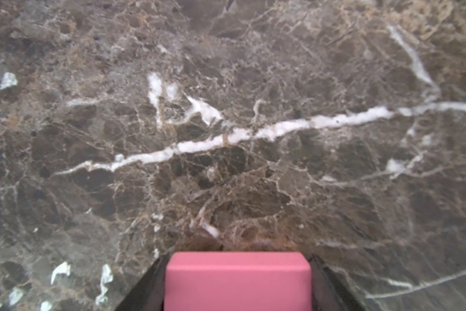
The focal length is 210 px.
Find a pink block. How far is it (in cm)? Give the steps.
Location: (230, 293)
Edge pixels: (165, 292), (311, 292)
Size in pixels = 311 − 165 = 146 px
Real size ≈ 5.8 cm
Distance = focal length × real size / size in pixels = 210 × 5.8 / 146 = 8.3 cm
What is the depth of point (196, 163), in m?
0.106
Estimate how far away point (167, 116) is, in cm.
10.9
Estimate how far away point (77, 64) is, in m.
0.114
